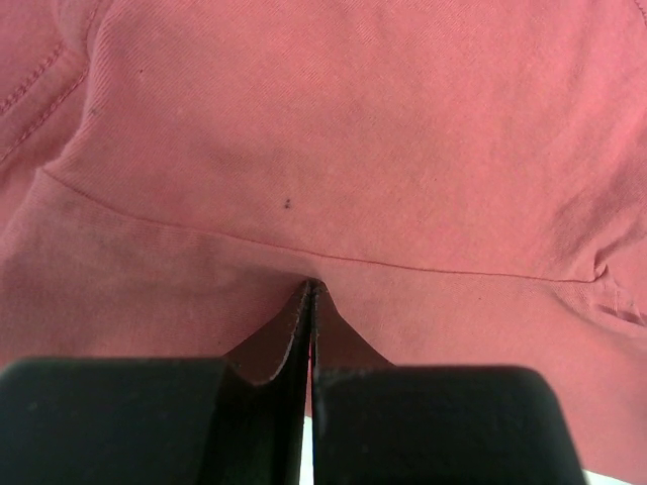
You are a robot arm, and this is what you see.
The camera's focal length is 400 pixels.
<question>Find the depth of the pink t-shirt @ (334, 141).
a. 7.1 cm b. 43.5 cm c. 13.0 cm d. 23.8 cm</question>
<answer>c</answer>
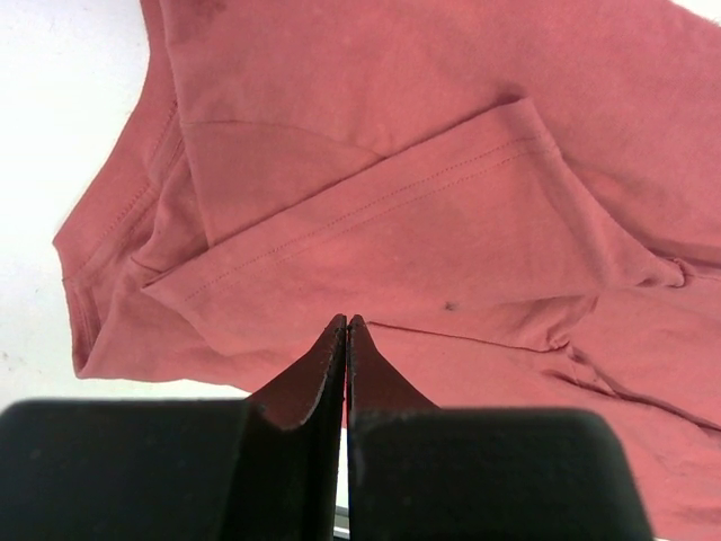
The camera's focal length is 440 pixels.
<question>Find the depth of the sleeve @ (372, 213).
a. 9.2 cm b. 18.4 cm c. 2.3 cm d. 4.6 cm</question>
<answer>b</answer>
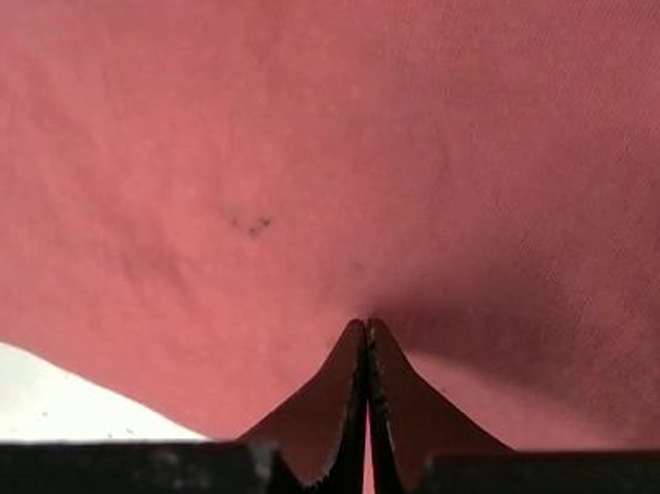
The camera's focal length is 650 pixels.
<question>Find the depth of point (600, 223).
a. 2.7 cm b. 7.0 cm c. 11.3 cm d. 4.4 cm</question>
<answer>c</answer>
